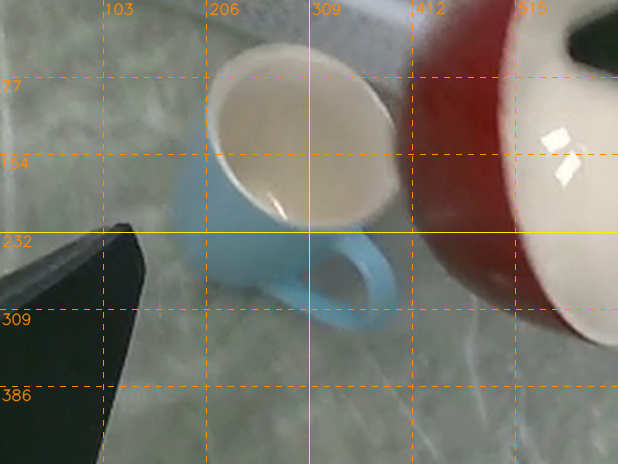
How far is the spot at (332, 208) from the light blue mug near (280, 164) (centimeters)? 3.9
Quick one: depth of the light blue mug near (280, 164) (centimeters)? 45.1
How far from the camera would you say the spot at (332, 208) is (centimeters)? 43.0
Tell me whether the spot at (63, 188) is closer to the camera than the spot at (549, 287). No.
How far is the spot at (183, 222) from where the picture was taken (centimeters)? 43.4
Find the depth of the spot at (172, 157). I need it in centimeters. 47.5
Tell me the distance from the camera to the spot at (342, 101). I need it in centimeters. 41.2
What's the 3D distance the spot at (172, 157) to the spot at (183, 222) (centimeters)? 5.4
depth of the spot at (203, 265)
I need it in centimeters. 44.4
